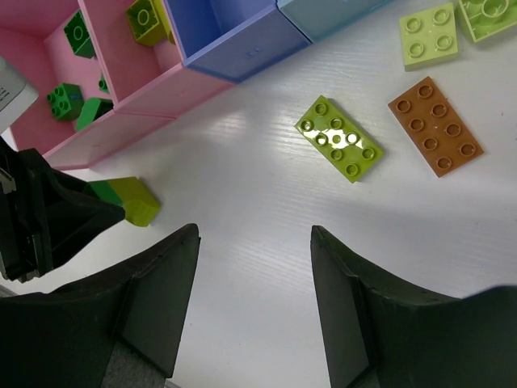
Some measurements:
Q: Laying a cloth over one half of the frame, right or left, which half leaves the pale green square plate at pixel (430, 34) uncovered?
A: Left
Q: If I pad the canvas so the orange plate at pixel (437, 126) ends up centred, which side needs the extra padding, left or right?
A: Right
